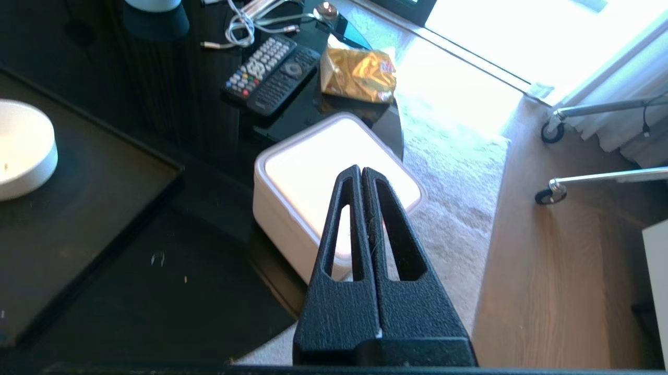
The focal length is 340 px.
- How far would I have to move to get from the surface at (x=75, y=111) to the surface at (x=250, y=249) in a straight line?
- Roughly 30.4 centimeters
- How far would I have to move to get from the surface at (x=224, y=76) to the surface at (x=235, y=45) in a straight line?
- Roughly 8.3 centimeters
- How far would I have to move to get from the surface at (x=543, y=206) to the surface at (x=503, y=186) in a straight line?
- Roughly 17.2 centimeters
